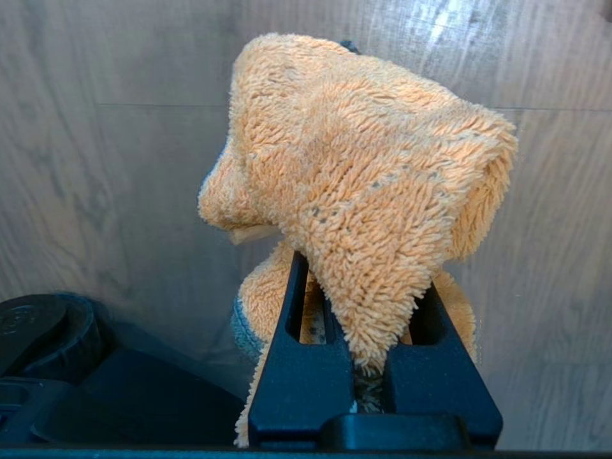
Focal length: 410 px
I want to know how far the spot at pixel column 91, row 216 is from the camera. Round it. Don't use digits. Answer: Forty-five centimetres.
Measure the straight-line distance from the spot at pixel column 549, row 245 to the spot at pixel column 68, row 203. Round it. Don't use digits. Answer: Fifty-one centimetres.
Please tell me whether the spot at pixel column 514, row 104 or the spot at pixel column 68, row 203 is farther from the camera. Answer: The spot at pixel column 68, row 203.
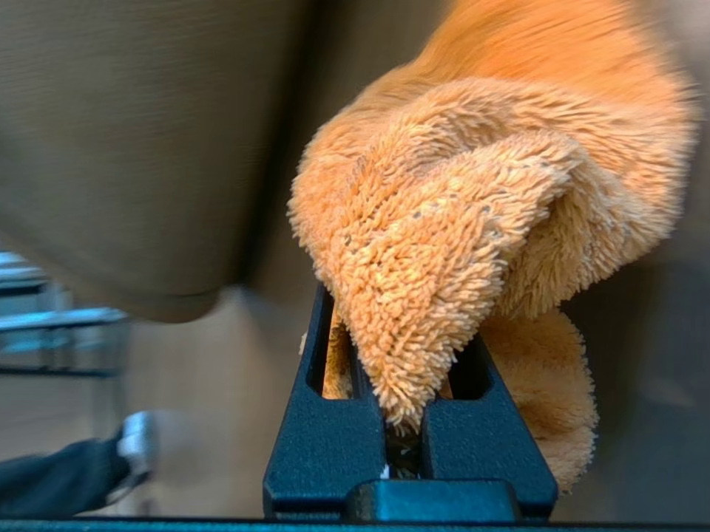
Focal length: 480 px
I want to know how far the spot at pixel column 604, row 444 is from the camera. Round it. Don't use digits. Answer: Fifteen centimetres.
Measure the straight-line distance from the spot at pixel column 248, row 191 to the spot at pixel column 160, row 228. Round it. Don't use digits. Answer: Six centimetres.
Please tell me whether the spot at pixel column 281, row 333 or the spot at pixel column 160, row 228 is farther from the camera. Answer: The spot at pixel column 281, row 333.
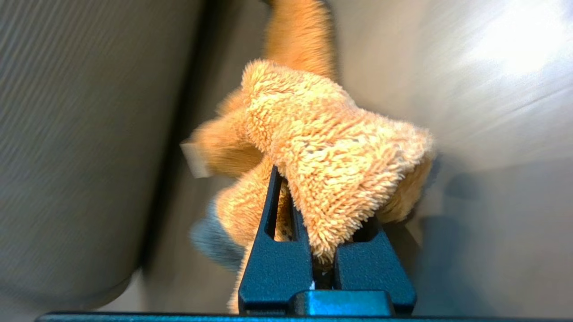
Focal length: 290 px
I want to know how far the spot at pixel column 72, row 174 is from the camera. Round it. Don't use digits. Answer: Twenty-two centimetres.
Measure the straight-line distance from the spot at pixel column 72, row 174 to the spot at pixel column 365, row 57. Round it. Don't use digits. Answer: Twenty-three centimetres.
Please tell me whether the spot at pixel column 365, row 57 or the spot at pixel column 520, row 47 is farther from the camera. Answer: The spot at pixel column 365, row 57.
